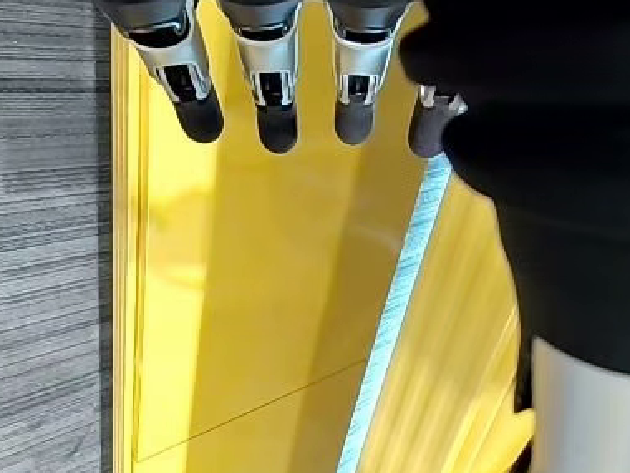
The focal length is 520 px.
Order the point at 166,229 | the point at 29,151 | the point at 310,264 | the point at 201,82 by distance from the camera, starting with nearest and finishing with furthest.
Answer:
1. the point at 201,82
2. the point at 166,229
3. the point at 29,151
4. the point at 310,264

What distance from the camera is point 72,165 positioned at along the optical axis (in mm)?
587

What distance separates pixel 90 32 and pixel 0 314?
33.6 centimetres

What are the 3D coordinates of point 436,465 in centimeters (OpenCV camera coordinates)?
(5.1, 9.6, 21.6)

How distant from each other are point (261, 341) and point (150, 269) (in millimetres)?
201

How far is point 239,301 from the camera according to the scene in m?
0.59

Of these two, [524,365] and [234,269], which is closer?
[524,365]

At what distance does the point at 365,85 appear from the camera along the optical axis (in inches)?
6.59

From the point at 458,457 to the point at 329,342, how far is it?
1.787ft

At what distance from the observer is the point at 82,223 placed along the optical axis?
0.62m

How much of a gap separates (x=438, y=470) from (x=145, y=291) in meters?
0.36

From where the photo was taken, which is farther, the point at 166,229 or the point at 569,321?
the point at 166,229

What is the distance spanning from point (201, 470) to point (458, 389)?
1.861 ft

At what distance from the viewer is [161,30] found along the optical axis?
115mm

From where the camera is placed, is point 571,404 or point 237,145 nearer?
point 571,404

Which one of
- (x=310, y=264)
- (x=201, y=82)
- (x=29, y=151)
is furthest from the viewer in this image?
(x=310, y=264)

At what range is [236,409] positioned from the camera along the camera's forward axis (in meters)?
0.67

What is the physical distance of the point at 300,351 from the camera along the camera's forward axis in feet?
2.33

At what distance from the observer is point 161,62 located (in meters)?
0.13

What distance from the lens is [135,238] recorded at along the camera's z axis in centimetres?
47.4

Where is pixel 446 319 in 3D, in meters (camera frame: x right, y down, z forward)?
(0.051, 0.032, 0.202)

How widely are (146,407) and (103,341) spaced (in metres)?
0.18

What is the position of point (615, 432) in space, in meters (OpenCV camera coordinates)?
(0.040, 0.026, 0.069)
